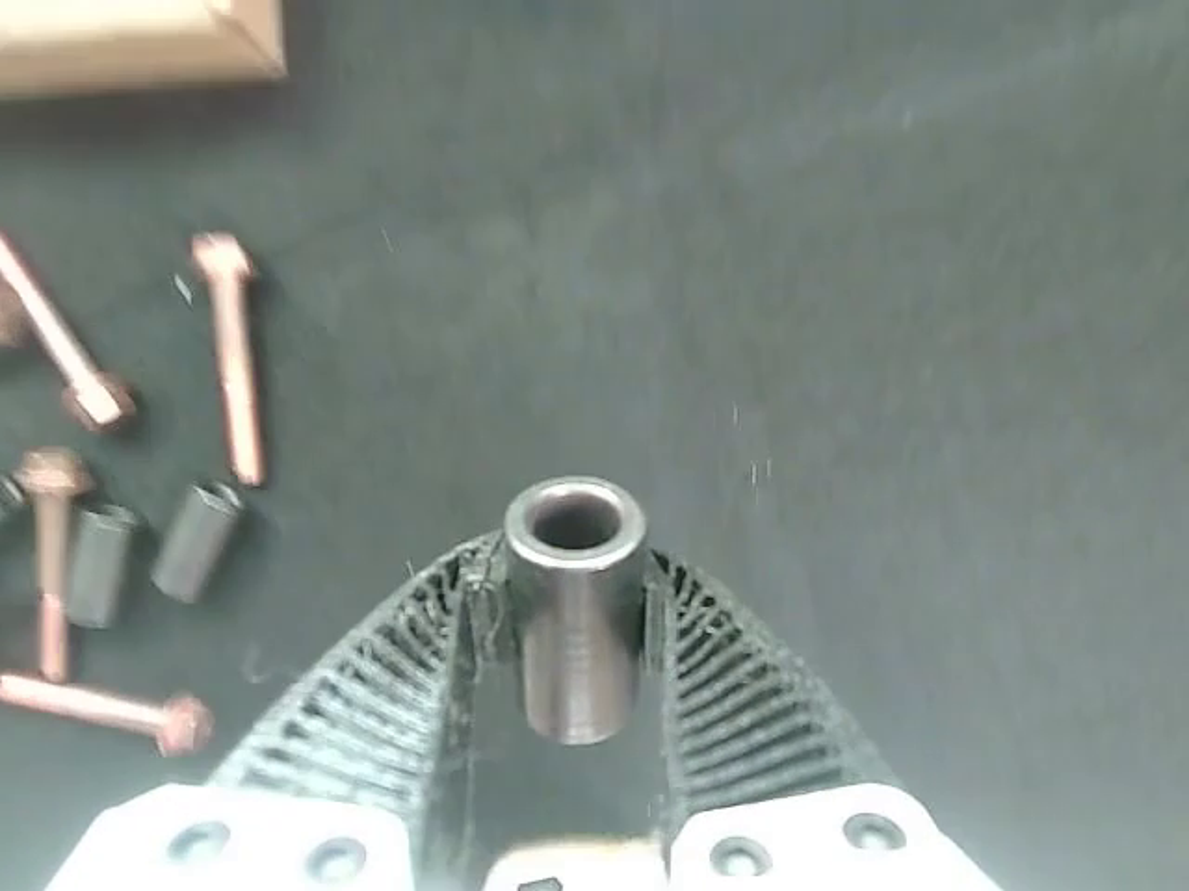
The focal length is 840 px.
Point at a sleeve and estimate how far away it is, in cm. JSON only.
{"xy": [578, 633], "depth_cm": 11.9}
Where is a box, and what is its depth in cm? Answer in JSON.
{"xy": [112, 38], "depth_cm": 25.0}
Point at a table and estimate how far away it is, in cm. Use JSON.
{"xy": [892, 279], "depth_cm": 27.0}
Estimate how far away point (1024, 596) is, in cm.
27.0
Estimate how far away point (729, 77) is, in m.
0.271
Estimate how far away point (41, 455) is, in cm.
29.0
